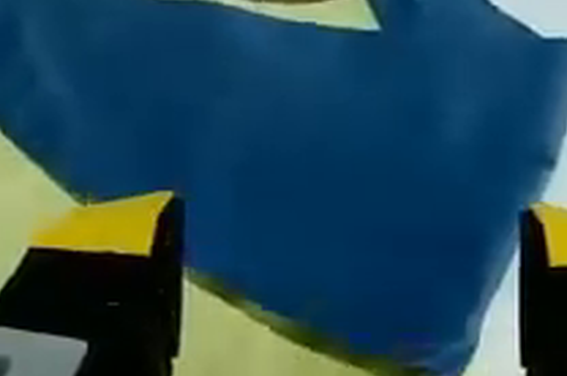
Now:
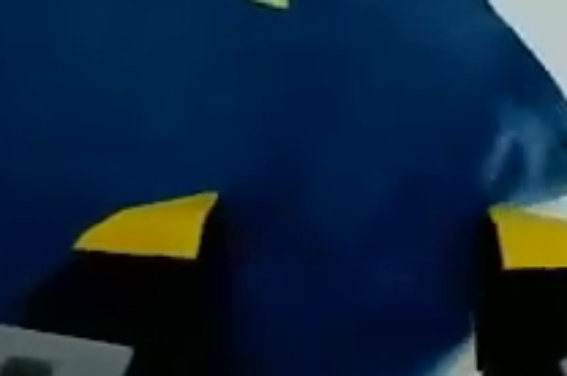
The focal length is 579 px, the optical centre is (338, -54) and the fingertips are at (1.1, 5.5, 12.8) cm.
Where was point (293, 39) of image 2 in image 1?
[392, 57]
